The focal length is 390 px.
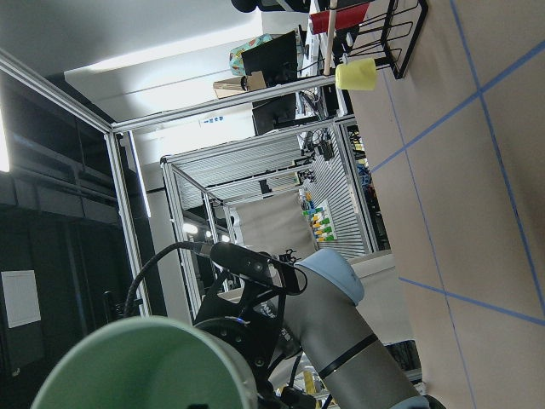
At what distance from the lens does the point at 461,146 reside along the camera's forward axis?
772 mm

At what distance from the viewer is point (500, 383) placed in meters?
0.85

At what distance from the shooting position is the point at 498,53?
1.960 ft

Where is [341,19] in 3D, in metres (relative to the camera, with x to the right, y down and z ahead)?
(0.211, -0.568, 1.213)

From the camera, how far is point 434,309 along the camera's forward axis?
1.15 m

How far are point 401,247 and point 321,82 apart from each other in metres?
0.69

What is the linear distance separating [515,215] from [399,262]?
2.472 ft

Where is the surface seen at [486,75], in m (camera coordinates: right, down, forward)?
(0.350, -0.209, 0.641)

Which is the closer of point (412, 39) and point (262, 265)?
point (262, 265)

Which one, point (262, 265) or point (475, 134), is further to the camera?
point (475, 134)

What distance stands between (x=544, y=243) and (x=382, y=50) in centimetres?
66.5

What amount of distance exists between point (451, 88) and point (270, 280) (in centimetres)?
60.2

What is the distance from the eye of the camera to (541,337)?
0.67 metres

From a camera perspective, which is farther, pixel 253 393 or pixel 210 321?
pixel 210 321

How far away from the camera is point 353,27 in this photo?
1.24 meters

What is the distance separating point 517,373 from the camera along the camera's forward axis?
772 millimetres

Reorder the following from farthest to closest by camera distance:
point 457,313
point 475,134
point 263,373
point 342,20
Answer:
point 342,20, point 457,313, point 475,134, point 263,373

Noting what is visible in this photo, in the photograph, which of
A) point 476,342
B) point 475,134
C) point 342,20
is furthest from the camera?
point 342,20

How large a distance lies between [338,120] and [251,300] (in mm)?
1901

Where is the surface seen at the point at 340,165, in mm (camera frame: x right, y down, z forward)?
(380, -211, 2215)

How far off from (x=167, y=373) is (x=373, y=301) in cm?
184.8

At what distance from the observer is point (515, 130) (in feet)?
1.98

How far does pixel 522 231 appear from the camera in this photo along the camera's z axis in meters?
0.65
